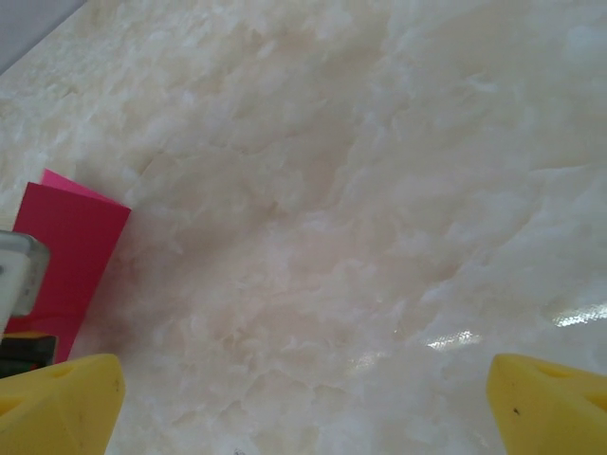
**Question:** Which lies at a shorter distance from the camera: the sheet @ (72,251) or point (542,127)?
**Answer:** Point (542,127)

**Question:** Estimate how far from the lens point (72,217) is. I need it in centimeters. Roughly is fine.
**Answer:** 27 cm

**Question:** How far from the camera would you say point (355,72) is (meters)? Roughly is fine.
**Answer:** 0.25 m

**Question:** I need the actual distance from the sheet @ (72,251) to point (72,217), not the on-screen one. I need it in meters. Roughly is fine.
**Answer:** 0.03 m

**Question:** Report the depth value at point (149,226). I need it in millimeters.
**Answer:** 294 mm

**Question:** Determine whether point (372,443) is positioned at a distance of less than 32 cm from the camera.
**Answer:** Yep

